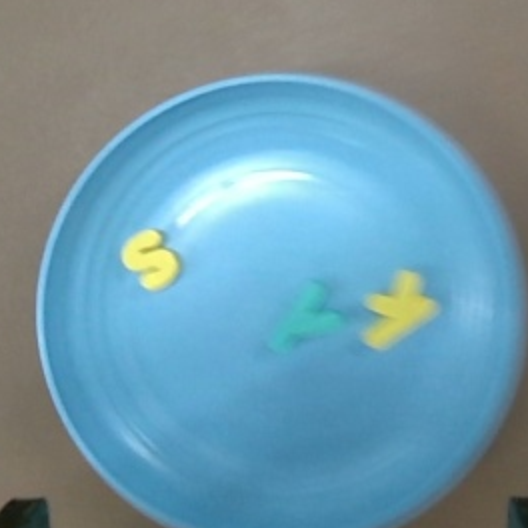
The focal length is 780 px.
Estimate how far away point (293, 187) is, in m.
0.329
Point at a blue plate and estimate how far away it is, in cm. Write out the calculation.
Position in the image: (285, 155)
Edge pixels: (80, 448), (485, 178)
Size in the image = sqrt((485 - 80)^2 + (448 - 178)^2) = 487 px
Actual size ≈ 19.8 cm
Depth = focal length * actual size / size in the image = 780 * 19.8 / 487 = 31.7 cm
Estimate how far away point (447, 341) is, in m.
0.334
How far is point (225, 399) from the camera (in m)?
0.333
